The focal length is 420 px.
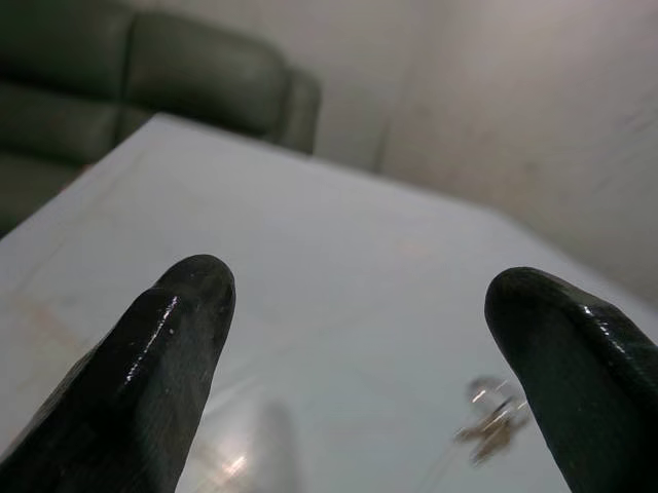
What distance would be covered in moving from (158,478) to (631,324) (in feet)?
0.272

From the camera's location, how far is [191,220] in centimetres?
40.6

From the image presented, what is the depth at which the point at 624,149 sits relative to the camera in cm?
83.1

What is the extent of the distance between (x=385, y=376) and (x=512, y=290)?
201 mm

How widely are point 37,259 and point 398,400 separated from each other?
0.843 feet

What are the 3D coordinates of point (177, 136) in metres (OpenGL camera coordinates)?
(-0.263, 0.187, -0.707)

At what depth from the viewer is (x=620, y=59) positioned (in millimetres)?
851

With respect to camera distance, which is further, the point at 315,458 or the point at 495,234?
the point at 495,234

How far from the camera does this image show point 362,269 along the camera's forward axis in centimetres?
42.2

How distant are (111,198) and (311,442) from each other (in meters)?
0.307

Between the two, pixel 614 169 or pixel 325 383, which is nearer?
pixel 325 383

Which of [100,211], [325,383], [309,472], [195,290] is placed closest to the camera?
[195,290]

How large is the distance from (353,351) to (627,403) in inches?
9.43

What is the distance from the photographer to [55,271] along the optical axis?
10.71 inches

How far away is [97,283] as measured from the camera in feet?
0.901

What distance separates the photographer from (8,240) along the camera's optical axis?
0.942ft

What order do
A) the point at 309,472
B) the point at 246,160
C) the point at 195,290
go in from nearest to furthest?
the point at 195,290 → the point at 309,472 → the point at 246,160

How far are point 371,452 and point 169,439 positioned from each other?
175 mm

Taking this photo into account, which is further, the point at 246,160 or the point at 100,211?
the point at 246,160

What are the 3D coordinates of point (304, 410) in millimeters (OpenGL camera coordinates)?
(-15, -91, -230)

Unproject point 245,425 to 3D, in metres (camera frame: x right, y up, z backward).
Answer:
(-0.043, -0.091, -0.209)

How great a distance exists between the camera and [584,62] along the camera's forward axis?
2.987 ft

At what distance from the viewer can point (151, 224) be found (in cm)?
37.5
